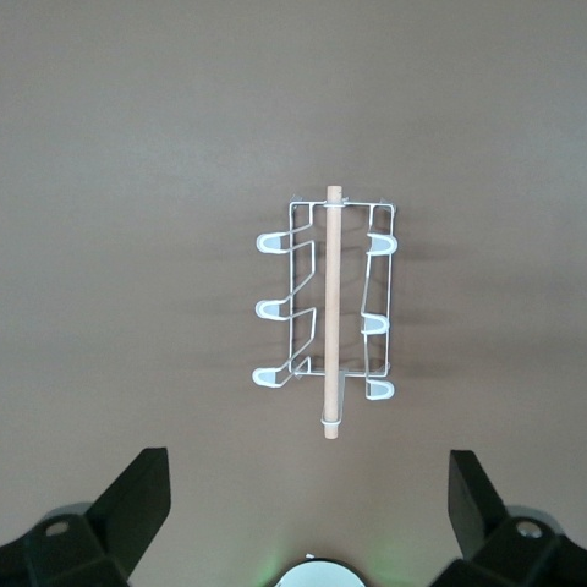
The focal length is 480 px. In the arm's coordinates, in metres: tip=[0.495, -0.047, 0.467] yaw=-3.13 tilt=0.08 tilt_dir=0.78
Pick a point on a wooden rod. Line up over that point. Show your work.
Wooden rod: pixel (333, 190)
Where the gripper would land: (352, 294)
Error right in the picture ≈ -0.009 m
Error up in the picture ≈ 0.121 m
Picture right, in the arm's axes = (cos(yaw), sin(yaw)) = (cos(-3.13), sin(-3.13)) = (-1.000, -0.012)
Picture up, in the arm's axes = (-sin(yaw), cos(yaw)) = (0.012, -1.000)
Move = error right × picture right + error up × picture up = -0.009 × (-1.000, -0.012) + 0.121 × (0.012, -1.000) = (0.010, -0.121) m
Goal = tip + move = (0.495, -0.047) + (0.010, -0.121) = (0.505, -0.168) m
Distance to move = √(0.010² + (-0.121)²) = 0.121 m
Lined up to begin with (within 0.02 m)? 0.121 ≥ 0.02, so no
